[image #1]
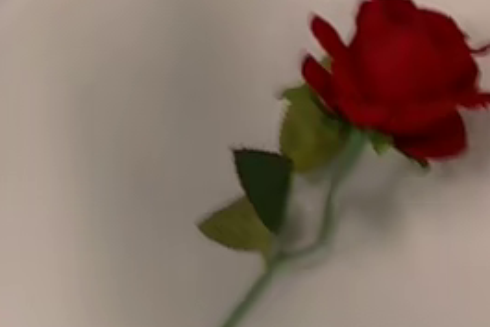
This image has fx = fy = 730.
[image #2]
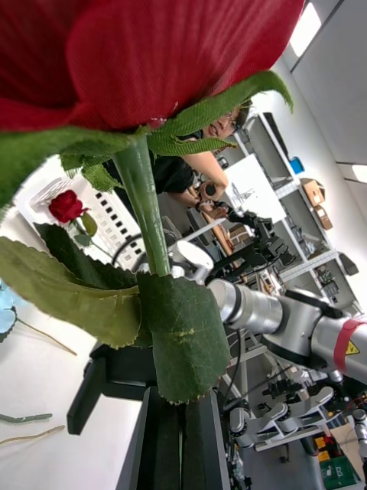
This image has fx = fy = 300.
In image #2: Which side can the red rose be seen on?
left
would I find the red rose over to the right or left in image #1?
right
